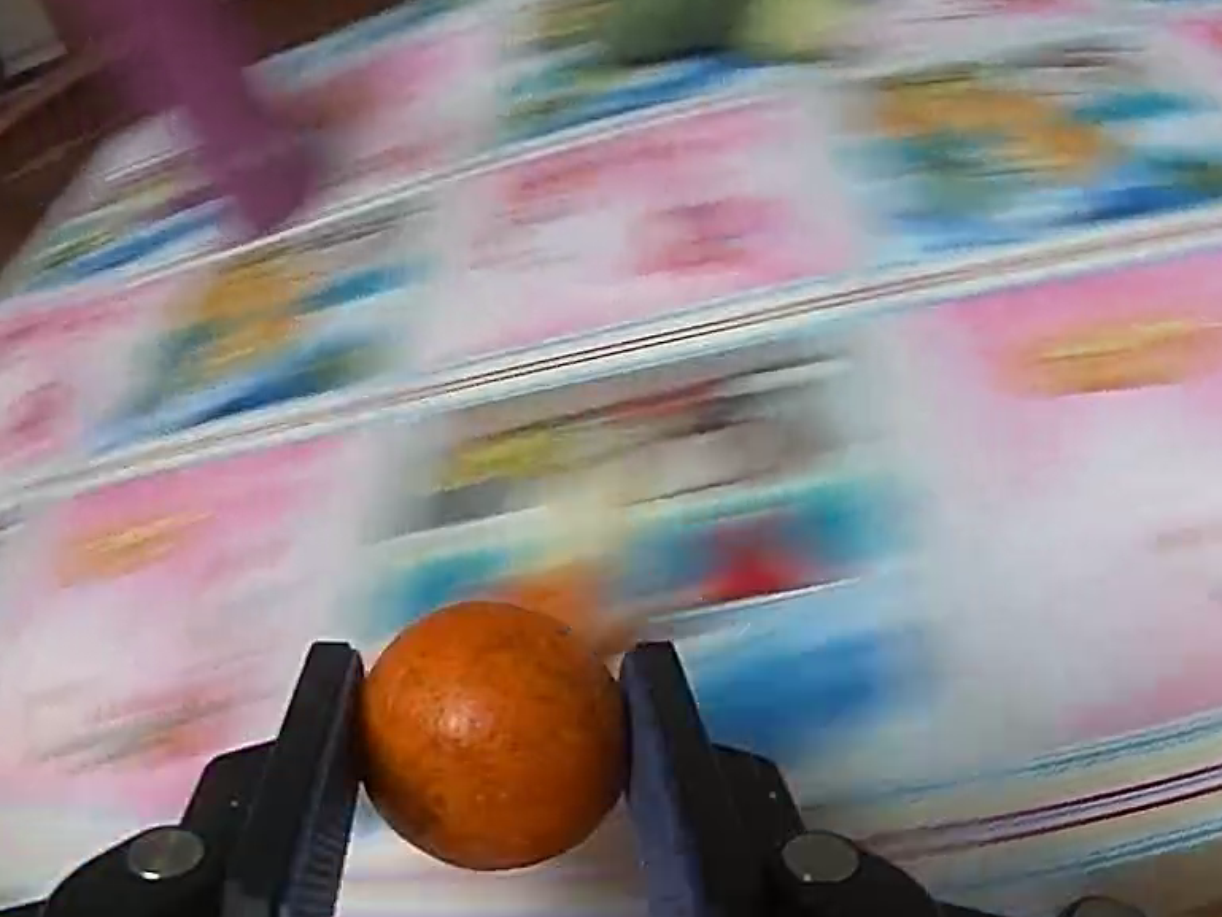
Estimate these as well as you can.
- How broad is the brown round fruit @ [491, 717]? Tell me briefly.
- The width of the brown round fruit @ [491, 717] is 3.0cm.
- Find the distance between the brown round fruit @ [491, 717] and the camera. Tell me briefly.
- The brown round fruit @ [491, 717] lies at roughly 10.4cm from the camera.
